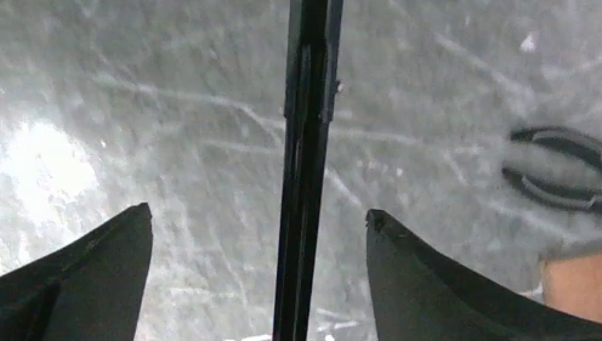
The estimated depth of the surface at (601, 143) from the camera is 388 mm.
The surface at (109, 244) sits 111 mm from the camera.
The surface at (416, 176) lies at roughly 383 mm from the camera.
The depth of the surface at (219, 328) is 366 mm.
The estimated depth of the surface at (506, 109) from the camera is 390 mm.
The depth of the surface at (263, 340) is 369 mm.
